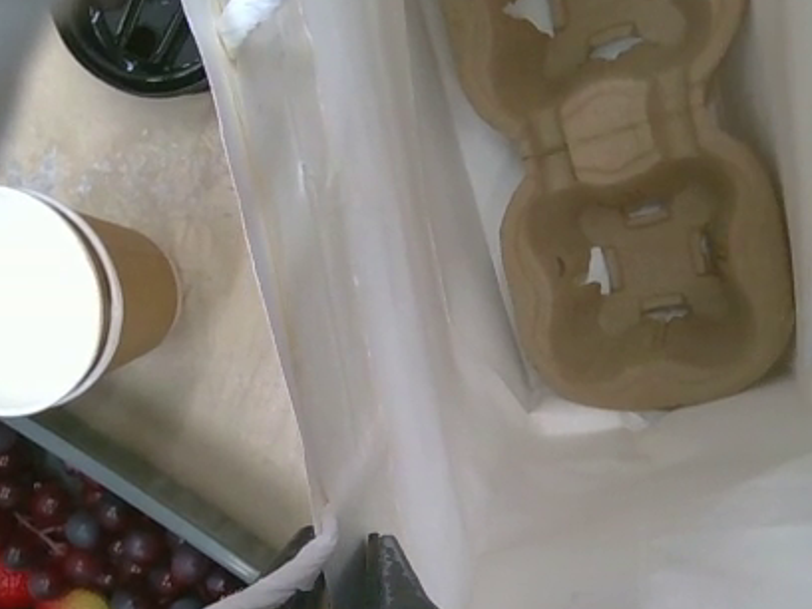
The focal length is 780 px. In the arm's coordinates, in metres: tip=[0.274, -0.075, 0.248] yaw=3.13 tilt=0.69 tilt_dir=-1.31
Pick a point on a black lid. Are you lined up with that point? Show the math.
Black lid: at (124, 24)
Spot straight below the gripper: (472, 381)
Offset right in the image ≈ -0.154 m
Offset up in the image ≈ 0.159 m
Image right, in the arm's axes = (cos(yaw), sin(yaw)) = (cos(3.13), sin(3.13)) = (-1.000, 0.012)
Image up, in the arm's axes = (-sin(yaw), cos(yaw)) = (-0.012, -1.000)
Move = offset right * image right + offset up * image up = -0.154 * (-1.000, 0.012) + 0.159 * (-0.012, -1.000) = (0.152, -0.161) m
Goal = tip + move = (0.274, -0.075) + (0.152, -0.161) = (0.426, -0.236) m
Distance to move = sqrt(0.152^2 + (-0.161)^2) = 0.221 m
Lined up (within 0.02 m)? 0.221 >= 0.02, so no
